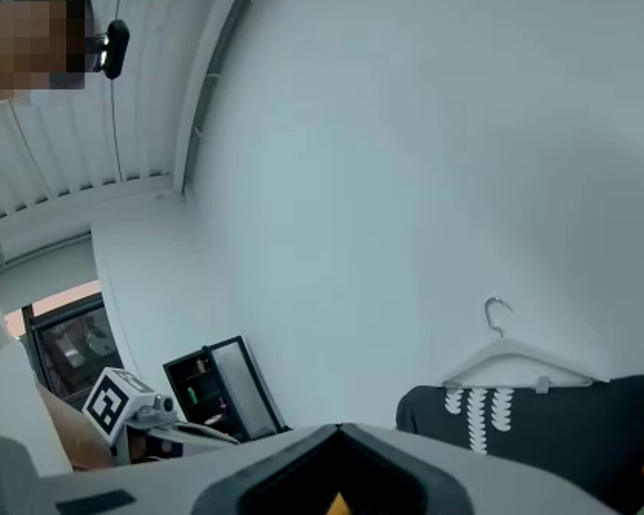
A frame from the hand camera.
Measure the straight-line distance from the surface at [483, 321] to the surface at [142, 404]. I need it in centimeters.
63.6 cm
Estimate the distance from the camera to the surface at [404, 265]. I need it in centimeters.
57.8 cm
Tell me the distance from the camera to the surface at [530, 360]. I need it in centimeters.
36.1 cm
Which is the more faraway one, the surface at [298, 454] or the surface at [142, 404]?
the surface at [142, 404]
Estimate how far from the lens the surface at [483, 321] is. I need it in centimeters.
44.2 cm
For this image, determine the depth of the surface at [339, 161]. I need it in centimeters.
67.3 cm
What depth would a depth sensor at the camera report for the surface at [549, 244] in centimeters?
32.5 cm
